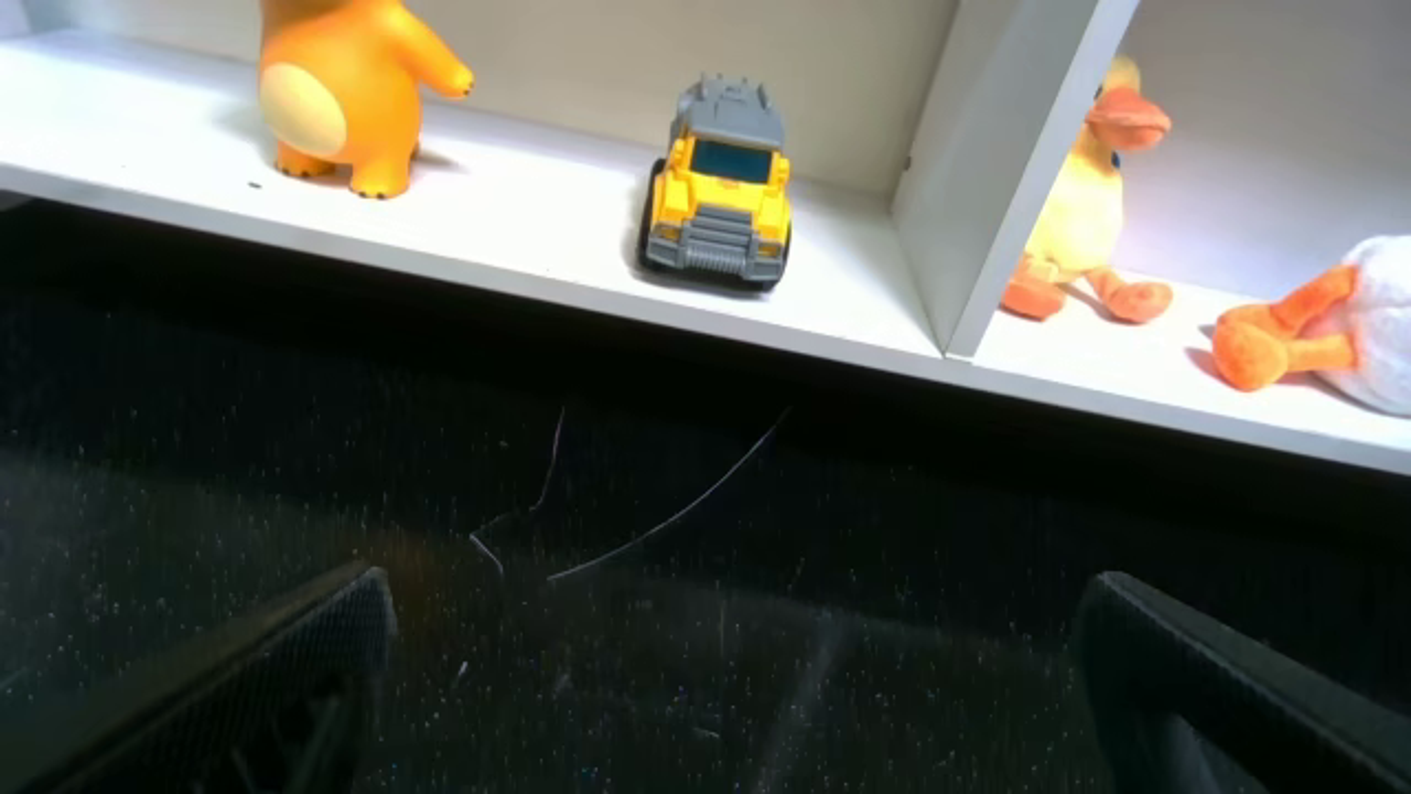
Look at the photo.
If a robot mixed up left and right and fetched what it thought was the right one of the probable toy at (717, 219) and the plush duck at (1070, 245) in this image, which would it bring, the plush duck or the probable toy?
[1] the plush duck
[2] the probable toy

[2] the probable toy

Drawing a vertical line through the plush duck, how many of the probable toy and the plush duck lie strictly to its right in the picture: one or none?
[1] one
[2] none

[2] none

